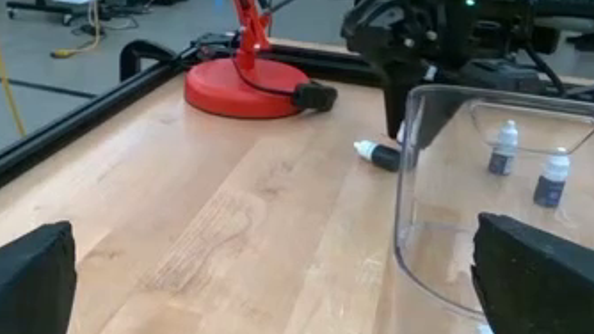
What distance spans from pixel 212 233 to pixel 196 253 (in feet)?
0.088

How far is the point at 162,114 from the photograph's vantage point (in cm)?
59.5

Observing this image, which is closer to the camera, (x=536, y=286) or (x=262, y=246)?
(x=536, y=286)

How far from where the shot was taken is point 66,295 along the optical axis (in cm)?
9.6

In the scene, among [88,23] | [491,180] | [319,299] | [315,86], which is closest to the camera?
[319,299]

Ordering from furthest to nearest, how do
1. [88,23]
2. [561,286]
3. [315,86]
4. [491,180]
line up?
[88,23]
[315,86]
[491,180]
[561,286]

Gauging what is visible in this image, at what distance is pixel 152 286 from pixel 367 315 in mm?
132

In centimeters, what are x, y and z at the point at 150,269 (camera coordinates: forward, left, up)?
(37.0, 9.6, -6.7)

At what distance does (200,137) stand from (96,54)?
3.104 m

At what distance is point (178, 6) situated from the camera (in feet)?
14.989

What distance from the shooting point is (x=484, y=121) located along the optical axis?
498 millimetres

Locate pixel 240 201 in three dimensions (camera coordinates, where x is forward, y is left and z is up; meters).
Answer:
(0.456, 0.046, -0.027)

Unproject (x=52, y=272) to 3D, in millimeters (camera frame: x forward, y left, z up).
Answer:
(89, 39, -17)

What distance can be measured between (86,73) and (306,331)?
3.029 meters

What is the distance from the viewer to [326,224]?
0.440 m

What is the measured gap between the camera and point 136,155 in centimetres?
50.6

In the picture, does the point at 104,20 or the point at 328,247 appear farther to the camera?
the point at 104,20

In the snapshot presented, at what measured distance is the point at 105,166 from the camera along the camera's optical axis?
0.484 meters

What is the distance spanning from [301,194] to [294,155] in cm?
7.1

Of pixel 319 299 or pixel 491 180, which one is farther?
pixel 491 180

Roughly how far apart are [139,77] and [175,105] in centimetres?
7.6

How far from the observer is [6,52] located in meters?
3.279

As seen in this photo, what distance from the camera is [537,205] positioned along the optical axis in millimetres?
495
